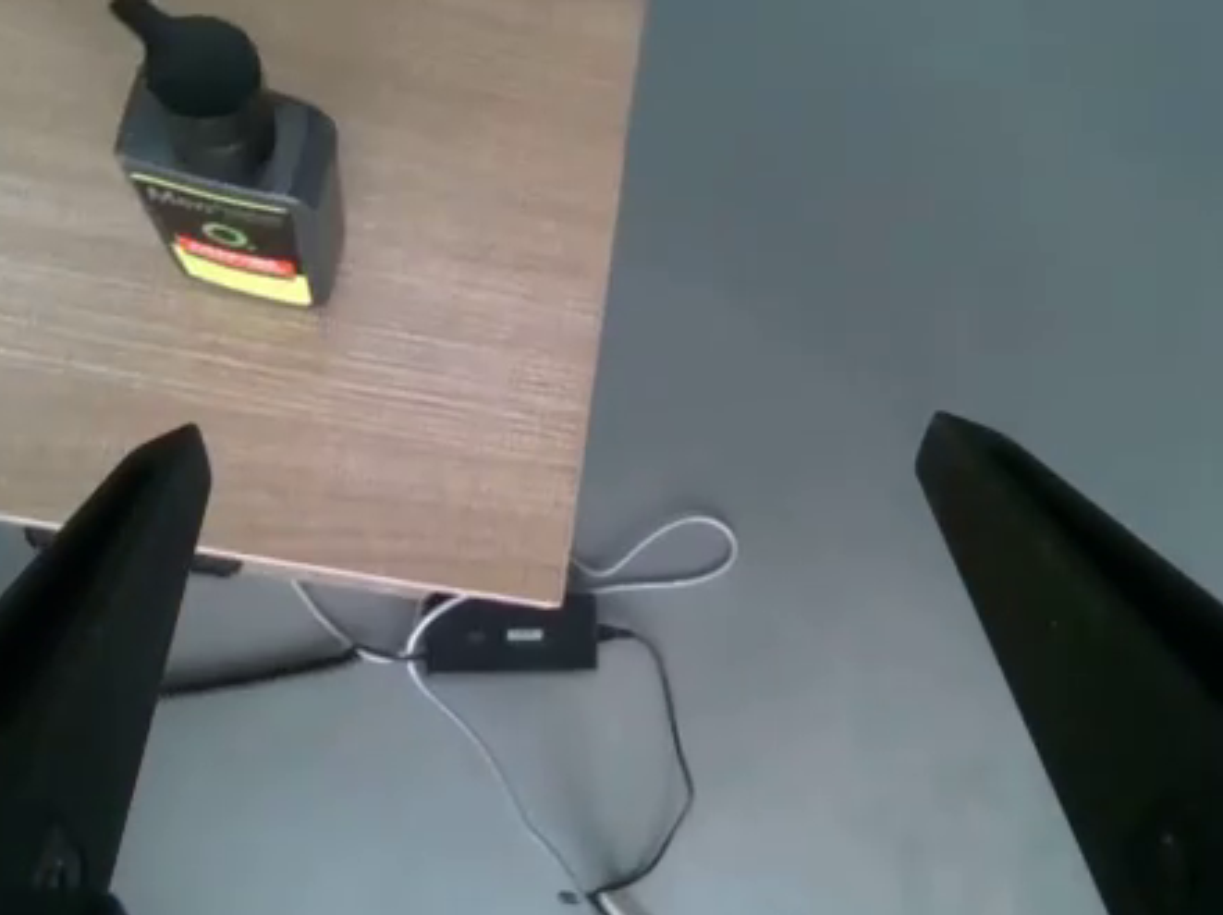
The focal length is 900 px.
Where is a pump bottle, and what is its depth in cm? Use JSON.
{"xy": [228, 181], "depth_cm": 27.4}
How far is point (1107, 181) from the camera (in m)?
1.264
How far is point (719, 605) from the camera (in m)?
1.143
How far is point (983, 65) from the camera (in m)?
1.239
